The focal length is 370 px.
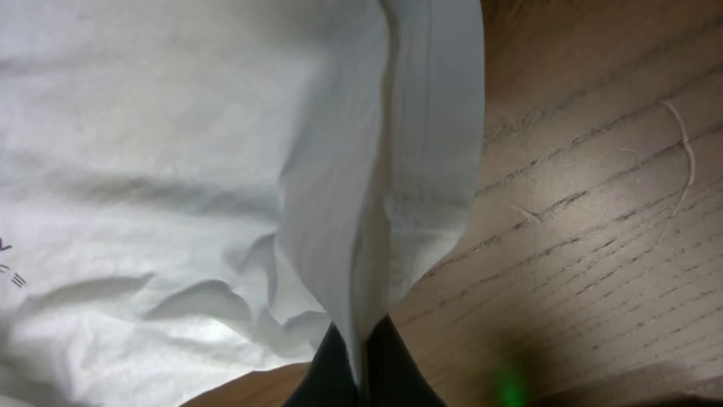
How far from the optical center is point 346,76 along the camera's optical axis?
0.393 ft

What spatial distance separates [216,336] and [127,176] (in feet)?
0.32

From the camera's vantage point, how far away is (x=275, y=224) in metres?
0.16

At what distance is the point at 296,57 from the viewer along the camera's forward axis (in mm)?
122

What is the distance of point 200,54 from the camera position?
12.7cm

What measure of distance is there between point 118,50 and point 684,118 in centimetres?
18.5

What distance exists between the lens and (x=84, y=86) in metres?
0.14

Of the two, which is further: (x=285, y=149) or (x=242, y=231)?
(x=242, y=231)

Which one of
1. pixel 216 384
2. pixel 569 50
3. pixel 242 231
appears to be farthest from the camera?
pixel 216 384

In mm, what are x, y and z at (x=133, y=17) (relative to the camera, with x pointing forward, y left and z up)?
(124, 77, 63)

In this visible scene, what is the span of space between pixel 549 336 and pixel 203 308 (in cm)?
16.8

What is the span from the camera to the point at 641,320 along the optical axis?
0.14 metres

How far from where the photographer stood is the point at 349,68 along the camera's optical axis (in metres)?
0.12

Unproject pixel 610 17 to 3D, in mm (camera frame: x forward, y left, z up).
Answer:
(96, -67, 49)

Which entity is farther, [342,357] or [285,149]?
[285,149]

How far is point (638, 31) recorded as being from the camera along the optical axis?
96 millimetres

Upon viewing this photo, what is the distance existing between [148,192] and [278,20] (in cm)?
9.9

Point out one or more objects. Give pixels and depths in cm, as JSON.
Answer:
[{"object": "hem", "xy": [429, 170], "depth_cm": 12.8}]
